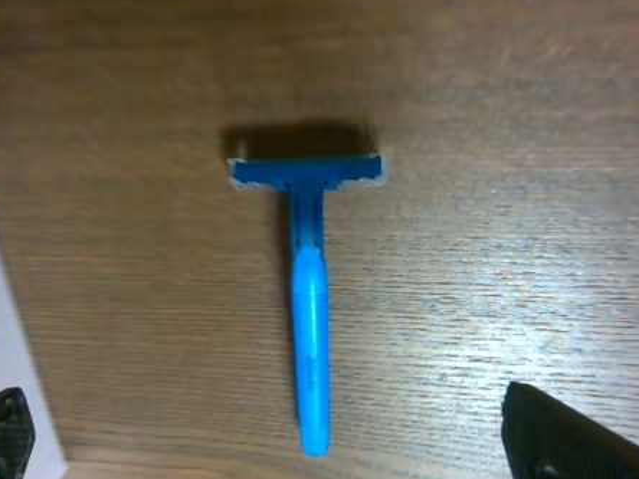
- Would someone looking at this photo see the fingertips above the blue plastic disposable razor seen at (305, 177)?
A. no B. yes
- A. no
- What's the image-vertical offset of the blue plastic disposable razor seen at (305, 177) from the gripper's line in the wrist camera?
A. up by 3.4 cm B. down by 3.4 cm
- A. up by 3.4 cm
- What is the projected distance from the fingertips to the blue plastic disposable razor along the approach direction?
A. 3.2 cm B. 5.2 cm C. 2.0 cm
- B. 5.2 cm
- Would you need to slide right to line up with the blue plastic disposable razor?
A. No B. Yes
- B. Yes
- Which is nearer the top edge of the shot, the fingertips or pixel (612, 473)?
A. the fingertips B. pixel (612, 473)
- A. the fingertips
